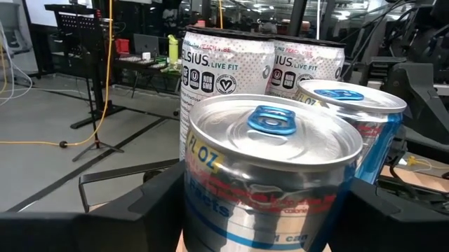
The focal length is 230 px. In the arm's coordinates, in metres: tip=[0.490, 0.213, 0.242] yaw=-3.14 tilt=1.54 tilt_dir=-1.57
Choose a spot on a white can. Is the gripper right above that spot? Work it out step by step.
White can: pixel (228, 56)
Going straight down, the gripper lands at: (247, 167)
Gap right in the image: about -0.015 m
Gap up in the image: about 0.025 m
Image right, in the arm's axes = (cos(yaw), sin(yaw)) = (cos(-3.14), sin(-3.14)) = (-1.000, -0.002)
Image up, in the arm's axes = (-sin(yaw), cos(yaw)) = (0.002, -1.000)
Move = gap right * image right + gap up * image up = -0.015 * (-1.000, -0.002) + 0.025 * (0.002, -1.000) = (0.015, -0.025) m
Goal = tip + move = (0.490, 0.213) + (0.015, -0.025) = (0.505, 0.188) m
Length of the move = sqrt(0.015^2 + (-0.025)^2) = 0.029 m
Lined up (within 0.02 m)? 0.029 >= 0.02, so no
